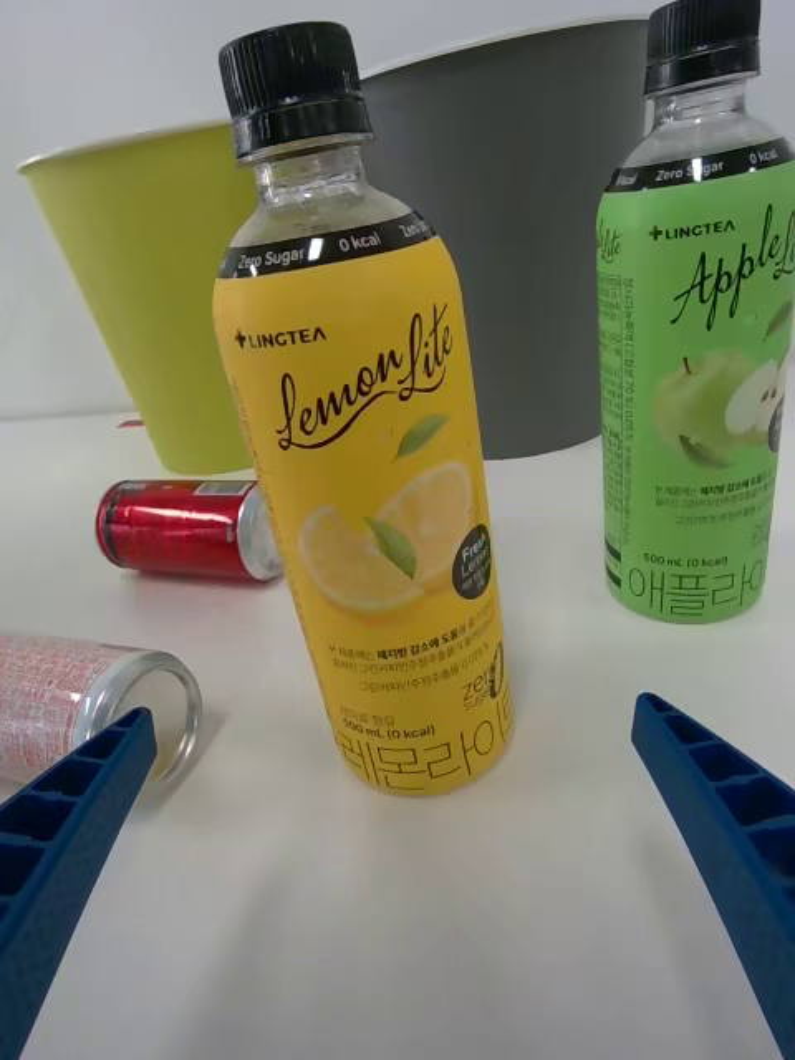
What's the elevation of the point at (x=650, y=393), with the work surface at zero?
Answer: 9.7 centimeters.
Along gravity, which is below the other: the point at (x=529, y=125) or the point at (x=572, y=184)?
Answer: The point at (x=572, y=184).
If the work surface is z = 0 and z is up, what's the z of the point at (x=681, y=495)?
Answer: 5.9 centimeters.
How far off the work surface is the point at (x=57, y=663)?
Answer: 5.3 centimeters.
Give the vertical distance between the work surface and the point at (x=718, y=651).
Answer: 0.0 centimeters.
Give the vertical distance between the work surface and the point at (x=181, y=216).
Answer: 18.0 centimeters.
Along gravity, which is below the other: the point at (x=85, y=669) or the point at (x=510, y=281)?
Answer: The point at (x=85, y=669).
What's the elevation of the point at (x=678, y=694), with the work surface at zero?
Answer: 0.0 centimeters.
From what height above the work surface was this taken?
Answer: 17.5 centimeters.
